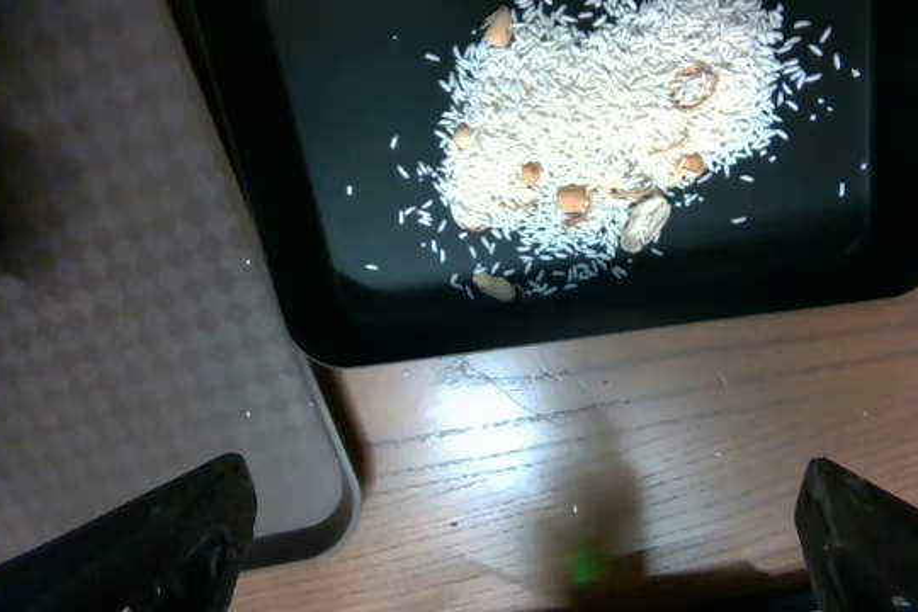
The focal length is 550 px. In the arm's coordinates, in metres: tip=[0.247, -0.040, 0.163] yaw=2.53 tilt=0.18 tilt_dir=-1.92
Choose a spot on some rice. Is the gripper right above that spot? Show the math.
Rice: at (609, 138)
Going straight down, the gripper lands at: (538, 285)
Offset right in the image ≈ 0.030 m
Offset up in the image ≈ 0.066 m
Image right, in the arm's axes = (cos(yaw), sin(yaw)) = (cos(2.53), sin(2.53)) = (-0.819, 0.574)
Image up, in the arm's axes = (-sin(yaw), cos(yaw)) = (-0.574, -0.819)
Move = offset right · image right + offset up · image up = 0.030 · (-0.819, 0.574) + 0.066 · (-0.574, -0.819) = (-0.062, -0.037) m
Target = tip + move = (0.247, -0.040) + (-0.062, -0.037) = (0.185, -0.077) m
Distance to move = √((-0.062)² + (-0.037)²) = 0.072 m
Lined up (within 0.02 m)? 0.072 ≥ 0.02, so no
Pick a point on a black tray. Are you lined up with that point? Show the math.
Black tray: at (900, 255)
Going straight down, the gripper lands at: (538, 285)
Offset right in the image ≈ 0.151 m
Offset up in the image ≈ 0.019 m
Image right, in the arm's axes = (cos(yaw), sin(yaw)) = (cos(2.53), sin(2.53)) = (-0.819, 0.574)
Image up, in the arm's axes = (-sin(yaw), cos(yaw)) = (-0.574, -0.819)
Move = offset right · image right + offset up · image up = 0.151 · (-0.819, 0.574) + 0.019 · (-0.574, -0.819) = (-0.135, 0.071) m
Target = tip + move = (0.247, -0.040) + (-0.135, 0.071) = (0.112, 0.031) m
Distance to move = √((-0.135)² + 0.071²) = 0.153 m
Lined up (within 0.02 m)? 0.153 ≥ 0.02, so no
